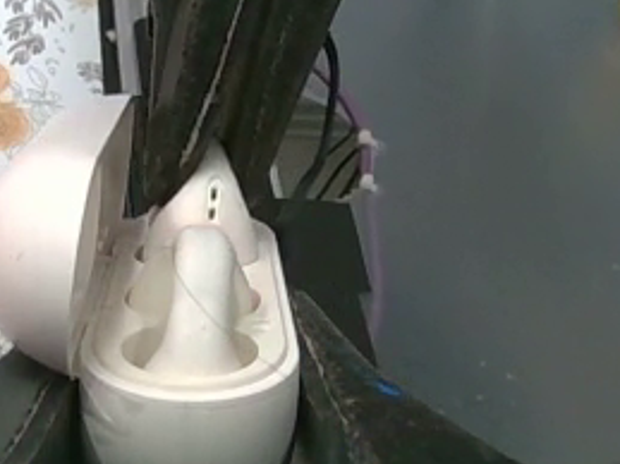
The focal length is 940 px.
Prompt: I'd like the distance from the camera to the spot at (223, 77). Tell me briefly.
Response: Its depth is about 12.5 cm.

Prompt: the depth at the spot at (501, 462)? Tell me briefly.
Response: 8.0 cm from the camera.

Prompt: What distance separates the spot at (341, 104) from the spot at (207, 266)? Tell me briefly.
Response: Approximately 51.3 cm.

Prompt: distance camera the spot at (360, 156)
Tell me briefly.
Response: Close to 58.1 cm.

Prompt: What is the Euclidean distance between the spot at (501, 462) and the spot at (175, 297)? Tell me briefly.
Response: I'd say 4.0 cm.

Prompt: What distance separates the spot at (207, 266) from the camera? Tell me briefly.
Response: The spot at (207, 266) sits about 10.6 cm away.

